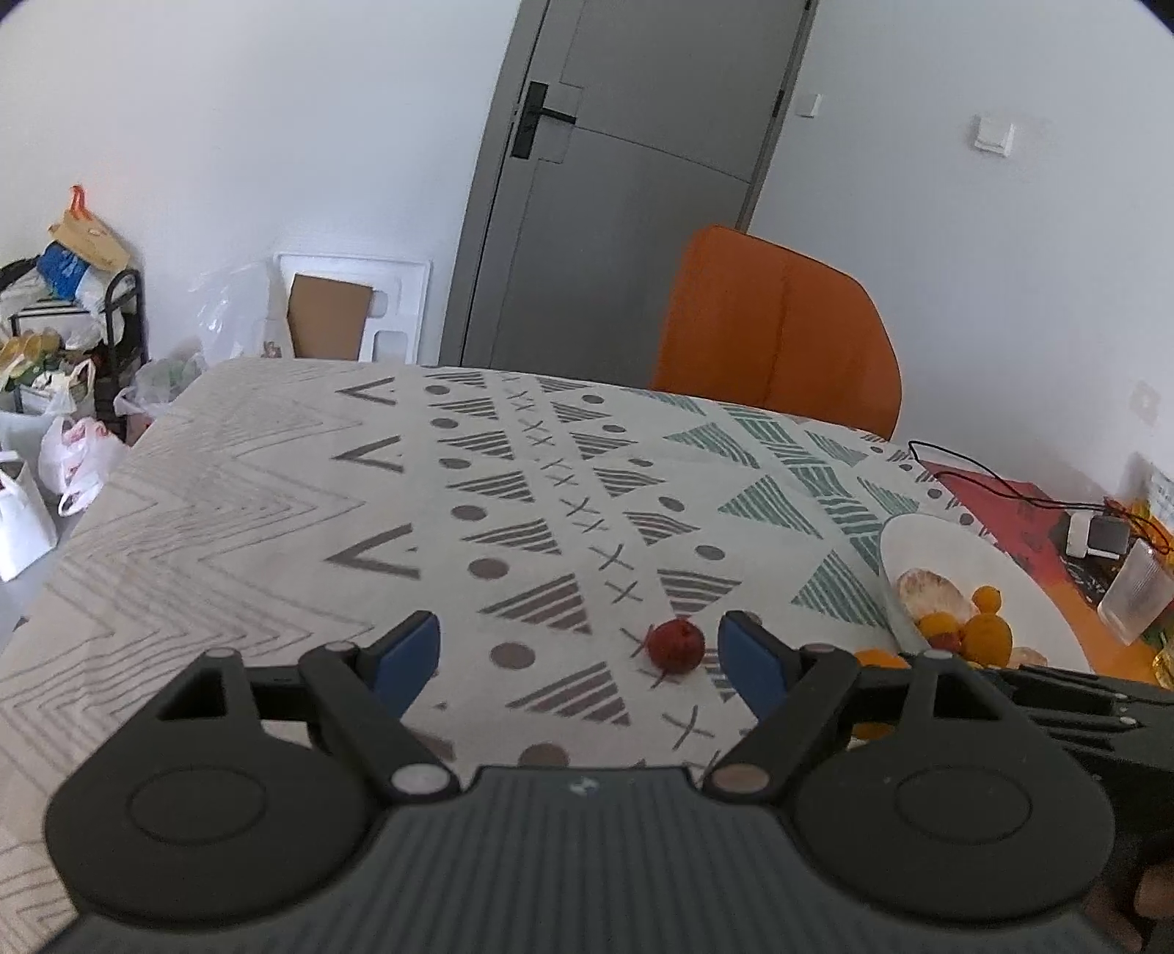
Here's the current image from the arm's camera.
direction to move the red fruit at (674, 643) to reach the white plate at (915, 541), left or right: right
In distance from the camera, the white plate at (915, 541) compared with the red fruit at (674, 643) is farther.
